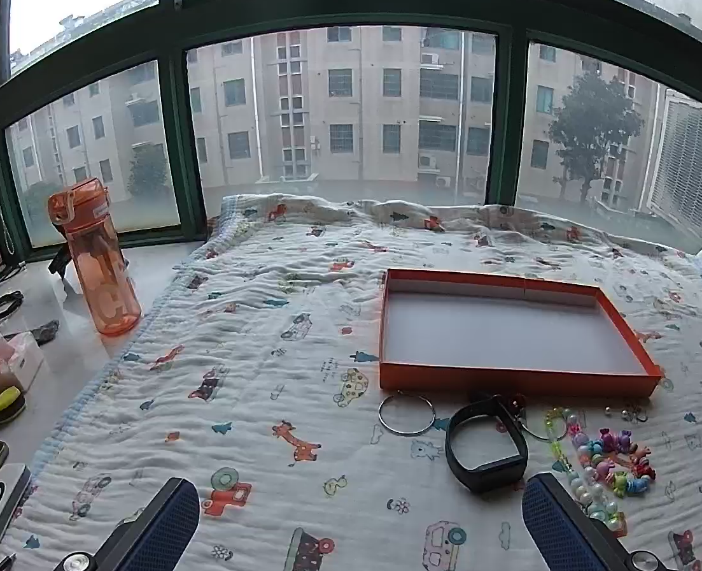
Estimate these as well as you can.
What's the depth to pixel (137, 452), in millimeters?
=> Roughly 284mm.
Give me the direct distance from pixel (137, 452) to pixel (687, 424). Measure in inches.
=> Close to 21.5in.
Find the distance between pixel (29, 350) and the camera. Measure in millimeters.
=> Roughly 405mm from the viewpoint.
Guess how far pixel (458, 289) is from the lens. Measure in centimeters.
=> Somewhere near 49.6cm.
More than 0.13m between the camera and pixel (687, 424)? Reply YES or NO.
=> YES
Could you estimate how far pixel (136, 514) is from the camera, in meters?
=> It's 0.228m away.
